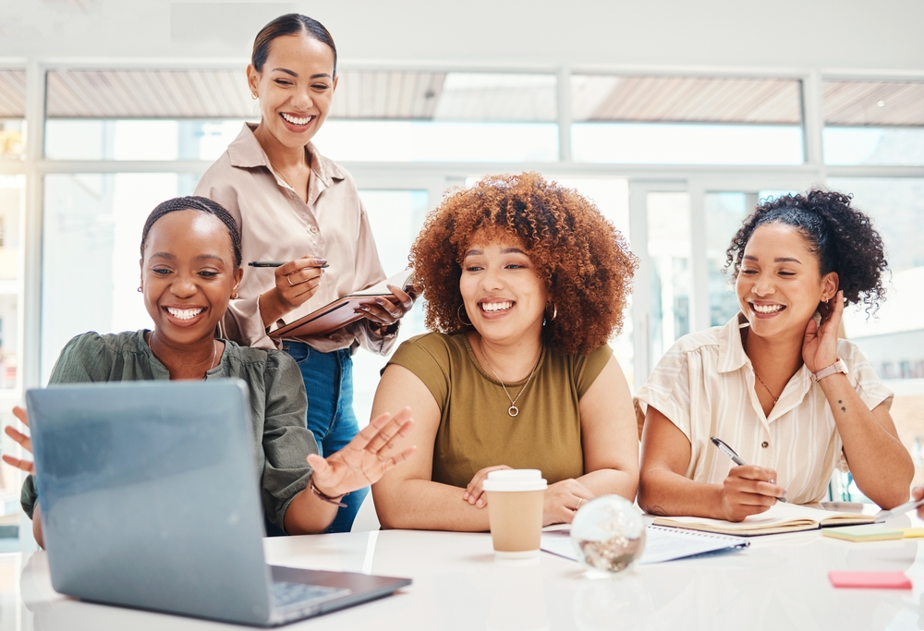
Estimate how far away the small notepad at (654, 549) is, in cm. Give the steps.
Edge pixels: (541, 544), (748, 544)
Physical span ≈ 30.3 cm
Apparent span = 748 - 541 = 207 px
Focal length ≈ 780 px
Depth = focal length · physical span / apparent span = 780 · 30.3 / 207 = 114.2 cm
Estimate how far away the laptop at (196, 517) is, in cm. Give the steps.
Edge pixels: (55, 589), (404, 580)
Physical span ≈ 32.1 cm
Apparent span = √((404 - 55)² + (589 - 580)²) = 349 px
Depth = focal length · physical span / apparent span = 780 · 32.1 / 349 = 71.7 cm
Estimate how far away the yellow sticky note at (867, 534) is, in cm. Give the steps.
Edge pixels: (822, 535), (903, 532)
Physical span ≈ 12.4 cm
Apparent span = √((903 - 822)² + (535 - 532)²) = 81 px
Depth = focal length · physical span / apparent span = 780 · 12.4 / 81 = 119.4 cm
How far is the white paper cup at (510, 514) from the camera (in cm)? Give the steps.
Edge pixels: (514, 469), (514, 558)
Physical span ≈ 12.2 cm
Apparent span = 558 - 469 = 89 px
Depth = focal length · physical span / apparent span = 780 · 12.2 / 89 = 106.9 cm
